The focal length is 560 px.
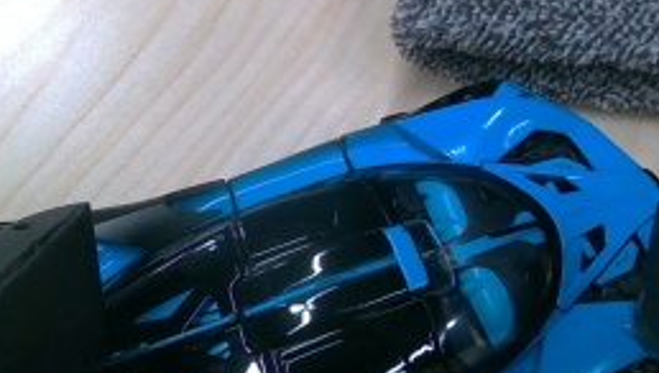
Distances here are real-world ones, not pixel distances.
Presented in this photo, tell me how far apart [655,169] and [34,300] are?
0.140 m

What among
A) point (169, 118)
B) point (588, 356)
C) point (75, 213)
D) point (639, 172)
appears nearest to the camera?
point (75, 213)

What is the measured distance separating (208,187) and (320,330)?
3.8 cm

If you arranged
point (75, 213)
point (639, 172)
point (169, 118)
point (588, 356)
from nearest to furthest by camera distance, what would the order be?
point (75, 213) < point (588, 356) < point (639, 172) < point (169, 118)

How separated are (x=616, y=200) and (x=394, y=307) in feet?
0.179

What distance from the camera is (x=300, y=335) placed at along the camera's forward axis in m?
0.090

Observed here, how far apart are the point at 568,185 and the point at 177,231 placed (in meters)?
0.078

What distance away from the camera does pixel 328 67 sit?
0.155 metres

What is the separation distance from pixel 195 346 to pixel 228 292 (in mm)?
10

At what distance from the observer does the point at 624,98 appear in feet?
0.467

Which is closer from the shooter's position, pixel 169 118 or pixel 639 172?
pixel 639 172

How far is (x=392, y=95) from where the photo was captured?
5.91 inches

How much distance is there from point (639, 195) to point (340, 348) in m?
0.071

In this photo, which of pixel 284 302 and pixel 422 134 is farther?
pixel 422 134

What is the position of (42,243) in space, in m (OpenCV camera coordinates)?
(-0.037, 0.007, 0.070)

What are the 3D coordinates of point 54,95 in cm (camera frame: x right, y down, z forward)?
(-7.6, -2.5, 15.1)

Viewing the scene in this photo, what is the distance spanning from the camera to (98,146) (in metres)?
0.144

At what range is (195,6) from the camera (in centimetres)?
16.5

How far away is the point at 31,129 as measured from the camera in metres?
0.147

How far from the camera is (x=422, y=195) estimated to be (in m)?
0.106

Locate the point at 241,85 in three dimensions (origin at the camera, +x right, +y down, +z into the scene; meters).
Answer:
(-0.024, -0.028, 0.152)

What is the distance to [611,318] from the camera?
0.335 ft

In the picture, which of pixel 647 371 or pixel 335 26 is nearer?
pixel 647 371
